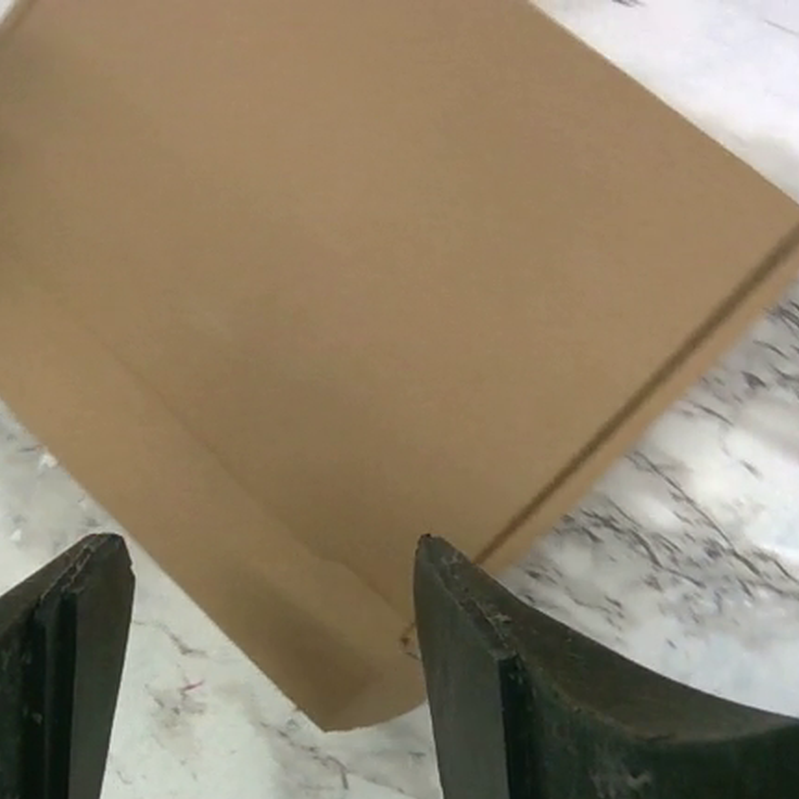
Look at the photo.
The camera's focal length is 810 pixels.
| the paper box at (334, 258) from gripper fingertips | 8.4 centimetres |
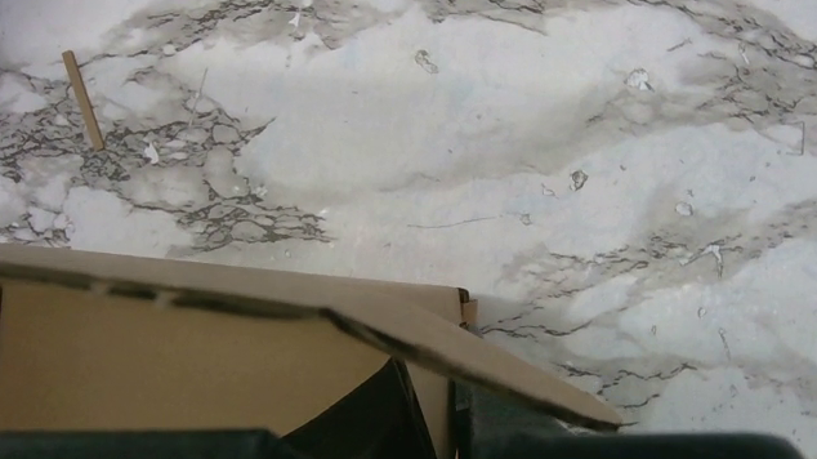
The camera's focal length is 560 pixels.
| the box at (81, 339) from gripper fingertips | 18.1 centimetres |
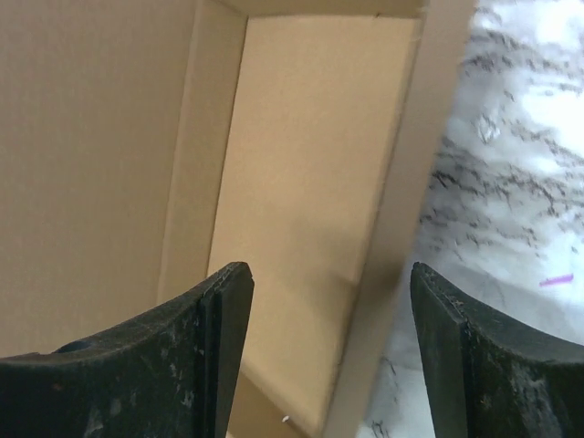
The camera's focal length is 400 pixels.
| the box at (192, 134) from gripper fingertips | 11.0 centimetres |
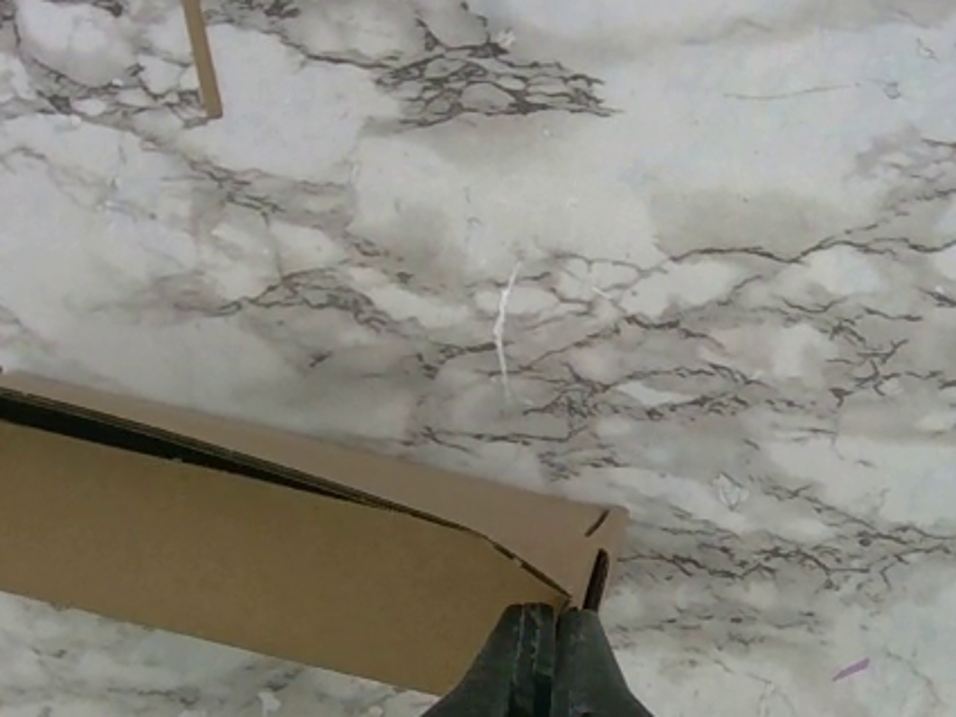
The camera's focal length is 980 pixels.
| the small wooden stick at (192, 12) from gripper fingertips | 24.9 centimetres |
